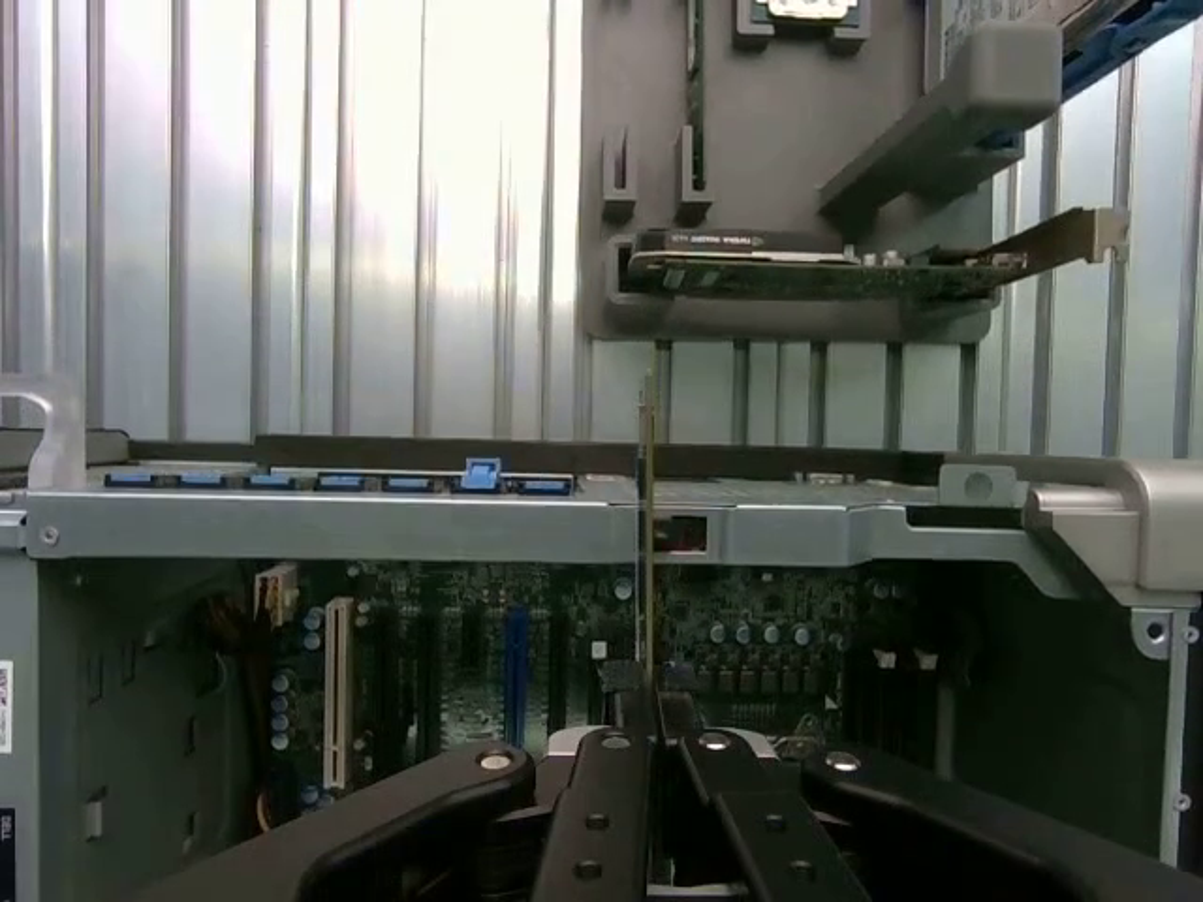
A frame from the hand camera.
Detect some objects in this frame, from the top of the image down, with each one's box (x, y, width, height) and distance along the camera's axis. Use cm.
gray plastic holder: [731, 0, 141, 54]; 35.0 cm
gray plastic holder: [820, 23, 242, 214]; 23.0 cm
gray plastic holder: [675, 124, 39, 103]; 34.2 cm
gray plastic holder: [602, 128, 35, 96]; 34.5 cm
gray plastic holder: [603, 235, 393, 109]; 36.0 cm
green motherboard: [256, 562, 680, 259]; 34.7 cm

